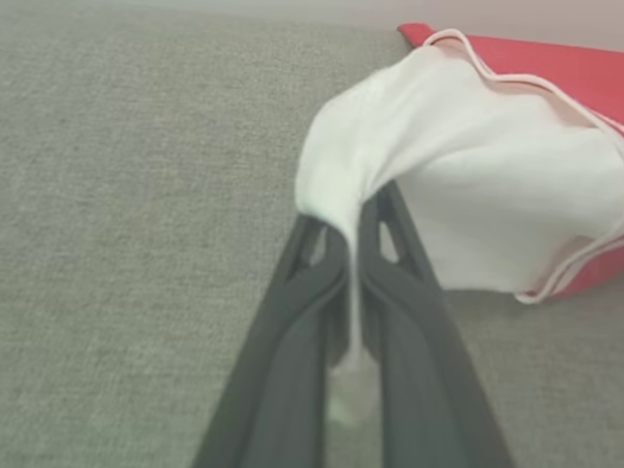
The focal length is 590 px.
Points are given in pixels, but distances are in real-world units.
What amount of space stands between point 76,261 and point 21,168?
51 mm

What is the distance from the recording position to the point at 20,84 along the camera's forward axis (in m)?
0.254

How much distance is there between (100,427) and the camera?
0.544 ft

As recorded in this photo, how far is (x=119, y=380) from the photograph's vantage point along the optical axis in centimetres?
17.3

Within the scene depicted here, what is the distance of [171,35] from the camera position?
29.8 centimetres

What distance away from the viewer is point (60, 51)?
0.907 feet

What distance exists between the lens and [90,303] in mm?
188

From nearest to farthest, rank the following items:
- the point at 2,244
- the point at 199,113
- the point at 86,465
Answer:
the point at 86,465 < the point at 2,244 < the point at 199,113

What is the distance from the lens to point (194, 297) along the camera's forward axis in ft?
0.626

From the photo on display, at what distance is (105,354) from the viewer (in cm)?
17.8

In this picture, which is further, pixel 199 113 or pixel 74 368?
pixel 199 113

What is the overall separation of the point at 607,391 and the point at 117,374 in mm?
144

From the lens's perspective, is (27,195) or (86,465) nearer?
(86,465)

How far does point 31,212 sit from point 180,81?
3.60 inches

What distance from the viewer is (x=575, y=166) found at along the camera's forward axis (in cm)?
13.9

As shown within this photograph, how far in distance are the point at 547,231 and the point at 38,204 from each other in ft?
0.548

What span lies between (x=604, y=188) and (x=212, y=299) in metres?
0.120

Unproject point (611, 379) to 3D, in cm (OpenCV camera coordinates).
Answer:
(9.3, 4.6, 18.0)

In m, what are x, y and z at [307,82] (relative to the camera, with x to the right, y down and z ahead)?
(-0.003, -0.072, 0.273)

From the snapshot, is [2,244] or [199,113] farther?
[199,113]

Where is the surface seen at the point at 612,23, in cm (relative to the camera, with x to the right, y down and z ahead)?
(27.7, -19.3, 48.9)

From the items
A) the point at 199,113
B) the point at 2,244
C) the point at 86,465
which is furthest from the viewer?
the point at 199,113

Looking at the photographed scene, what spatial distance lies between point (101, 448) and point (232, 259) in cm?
6.5
